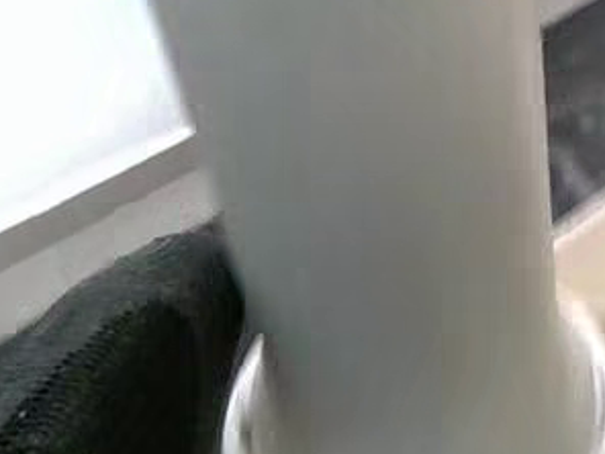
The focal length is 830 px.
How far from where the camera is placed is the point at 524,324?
91mm

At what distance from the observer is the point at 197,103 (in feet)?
0.266

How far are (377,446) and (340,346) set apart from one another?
0.016 metres

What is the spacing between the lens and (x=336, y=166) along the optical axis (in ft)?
0.250

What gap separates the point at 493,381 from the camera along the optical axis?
0.092 metres

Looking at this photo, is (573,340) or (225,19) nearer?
(225,19)

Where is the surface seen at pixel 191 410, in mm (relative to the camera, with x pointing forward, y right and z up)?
(84, -10, -17)

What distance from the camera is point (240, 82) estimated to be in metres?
0.074

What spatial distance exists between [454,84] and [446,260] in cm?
1.9

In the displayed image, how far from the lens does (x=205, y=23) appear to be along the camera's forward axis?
0.237 feet

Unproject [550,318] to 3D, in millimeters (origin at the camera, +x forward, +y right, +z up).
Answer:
(94, 29, -11)

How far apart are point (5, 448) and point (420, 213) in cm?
3.9

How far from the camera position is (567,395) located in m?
0.097

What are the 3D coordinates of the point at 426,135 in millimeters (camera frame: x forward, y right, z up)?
(75, 12, 8)

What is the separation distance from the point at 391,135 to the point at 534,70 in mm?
18

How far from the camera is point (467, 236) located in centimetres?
8.2

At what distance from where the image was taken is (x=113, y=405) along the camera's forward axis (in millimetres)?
73
